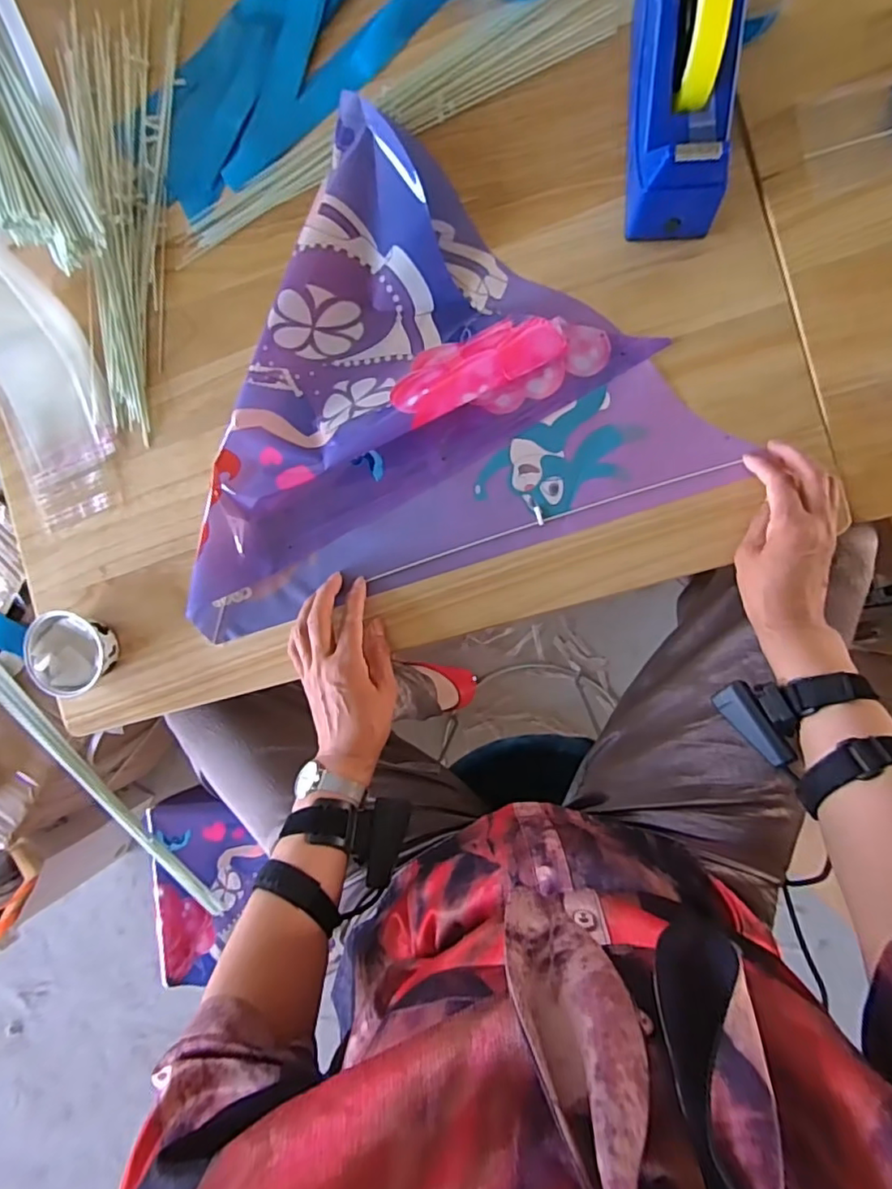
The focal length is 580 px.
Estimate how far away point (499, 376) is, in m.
0.478
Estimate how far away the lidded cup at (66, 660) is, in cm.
57.1
